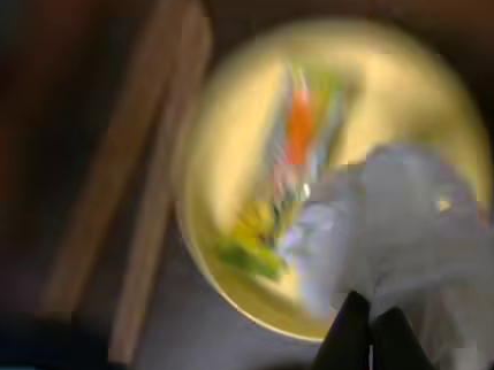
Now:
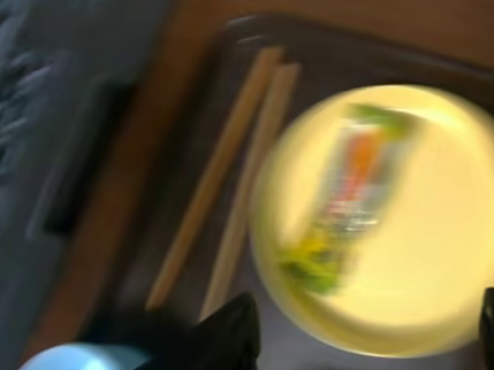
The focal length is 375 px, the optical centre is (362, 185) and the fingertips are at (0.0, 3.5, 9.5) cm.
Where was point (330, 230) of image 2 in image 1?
[274, 203]
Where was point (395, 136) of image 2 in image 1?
[336, 95]
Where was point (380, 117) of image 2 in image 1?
[318, 71]
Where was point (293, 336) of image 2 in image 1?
[241, 330]
